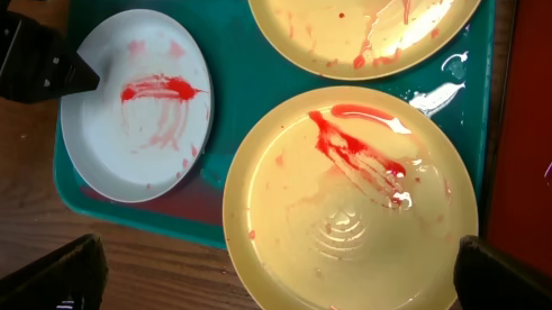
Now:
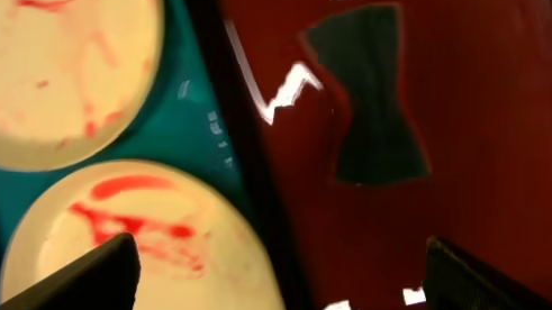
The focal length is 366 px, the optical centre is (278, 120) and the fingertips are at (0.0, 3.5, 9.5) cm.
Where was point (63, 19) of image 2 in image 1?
out of view
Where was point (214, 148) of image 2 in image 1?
[457, 114]
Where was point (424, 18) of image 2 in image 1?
out of view
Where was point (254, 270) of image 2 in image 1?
[446, 223]
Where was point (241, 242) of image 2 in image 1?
[446, 196]
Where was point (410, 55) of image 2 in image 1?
out of view
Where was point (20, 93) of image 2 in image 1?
[320, 15]
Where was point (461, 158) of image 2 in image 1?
out of view
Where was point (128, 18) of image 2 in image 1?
out of view
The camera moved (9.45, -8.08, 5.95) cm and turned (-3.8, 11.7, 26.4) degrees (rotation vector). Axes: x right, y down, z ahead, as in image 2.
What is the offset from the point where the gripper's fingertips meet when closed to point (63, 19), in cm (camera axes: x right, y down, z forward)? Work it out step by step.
Same point in image 1: out of view, so can't triangulate
Depth by eye ≈ 21.8 cm
Right of the camera ≈ -13.0 cm
Down from the camera ≈ -6.1 cm
Offset = (right, down, depth) - fingertips = (-13.0, -6.1, 21.8) - (0.0, 3.5, 9.5) = (-13.0, -9.6, 12.3) cm
Would the fingertips close on that exact spot? no
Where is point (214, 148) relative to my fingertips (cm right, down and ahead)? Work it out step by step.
Same point in image 1: (457, 114)
Lens distortion: small
Without the rotation = (457, 114) rotated by (3.8, -11.7, -26.4) degrees = (350, 34)
Shift in x = 350 - 214 = 136 px
Pixels from centre = 350 - 278 = 72 px
Depth = (focal length * move right - pixels from centre * move ahead) / shift = (366 * 9.45 - 72 * 5.95) / 136 = (3458.7 - 428.4) / 136 = 3030.3 / 136 = 22.3 cm
Right of the camera = (x - centre x) * depth / focal length = (214 - 278) * 22.3 / 366 = -3.9 cm
Down from the camera = (y - centre y) * depth / focal length = (148 - 120) * 22.3 / 366 = 1.7 cm
Offset = (right, down, depth) - fingertips = (-3.9, 1.7, 22.3) - (0.0, 3.5, 9.5) = (-3.9, -1.8, 12.8) cm
Would the fingertips close on that exact spot? no
